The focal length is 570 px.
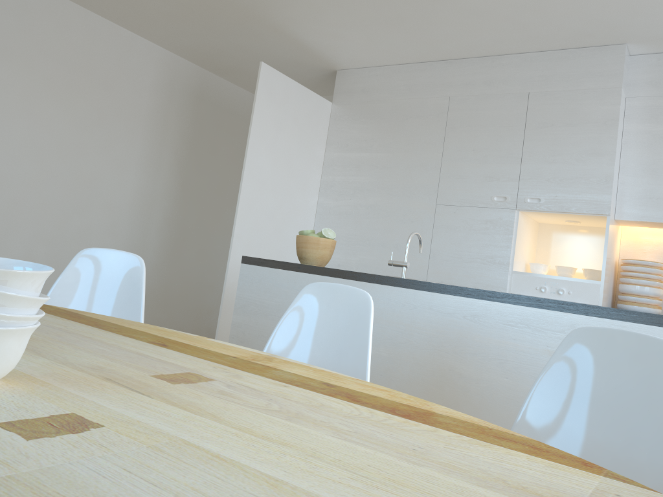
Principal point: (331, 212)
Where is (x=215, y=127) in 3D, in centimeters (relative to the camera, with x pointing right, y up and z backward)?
(-116, 86, -576)

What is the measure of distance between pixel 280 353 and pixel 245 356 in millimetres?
543

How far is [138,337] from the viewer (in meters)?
1.29

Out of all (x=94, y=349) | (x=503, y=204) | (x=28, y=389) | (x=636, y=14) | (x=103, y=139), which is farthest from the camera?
(x=103, y=139)

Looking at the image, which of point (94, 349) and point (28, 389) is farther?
point (94, 349)

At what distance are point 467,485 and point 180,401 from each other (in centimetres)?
40

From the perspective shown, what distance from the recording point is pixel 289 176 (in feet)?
15.1

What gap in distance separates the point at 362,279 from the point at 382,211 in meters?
2.11

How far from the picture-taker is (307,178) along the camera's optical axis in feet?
15.8

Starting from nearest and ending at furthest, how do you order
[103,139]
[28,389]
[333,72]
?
[28,389]
[103,139]
[333,72]

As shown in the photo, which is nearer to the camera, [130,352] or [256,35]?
[130,352]

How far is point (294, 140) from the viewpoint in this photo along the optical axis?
4.64m

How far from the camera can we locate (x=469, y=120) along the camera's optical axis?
4.31m

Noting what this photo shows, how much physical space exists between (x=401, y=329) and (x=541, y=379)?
3.50 feet

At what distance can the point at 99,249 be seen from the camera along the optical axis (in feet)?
7.02

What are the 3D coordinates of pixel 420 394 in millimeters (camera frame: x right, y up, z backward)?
(356, -729, -2295)

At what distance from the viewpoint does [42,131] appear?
14.1ft

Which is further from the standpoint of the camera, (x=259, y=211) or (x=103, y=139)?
(x=103, y=139)

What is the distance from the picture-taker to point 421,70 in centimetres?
461

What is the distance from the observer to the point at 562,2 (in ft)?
11.1

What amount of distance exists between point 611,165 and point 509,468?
3468 millimetres

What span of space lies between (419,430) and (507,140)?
3.59 meters

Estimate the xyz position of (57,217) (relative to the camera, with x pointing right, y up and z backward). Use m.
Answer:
(-2.12, -0.04, -4.44)
